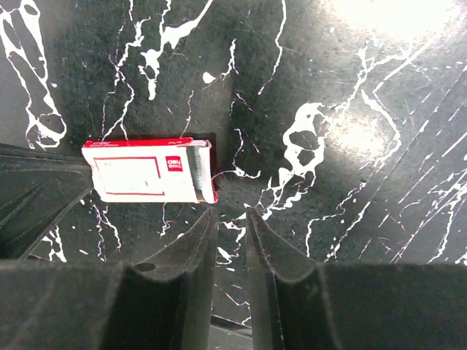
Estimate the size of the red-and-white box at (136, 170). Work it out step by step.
Physical span ≈ 7.5 cm
Edges: (92, 170), (210, 170)
Span in the image = 210 - 92 = 118 px
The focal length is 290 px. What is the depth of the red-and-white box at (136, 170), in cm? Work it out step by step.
Distance from the camera = focal length × physical span / span in the image = 290 × 7.5 / 118 = 18.4 cm
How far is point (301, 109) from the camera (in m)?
0.15
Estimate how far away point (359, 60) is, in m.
0.14
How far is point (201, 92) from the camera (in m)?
0.15
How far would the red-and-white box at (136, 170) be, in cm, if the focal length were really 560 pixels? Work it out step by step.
Distance from the camera = focal length × physical span / span in the image = 560 × 7.5 / 118 = 35.6 cm
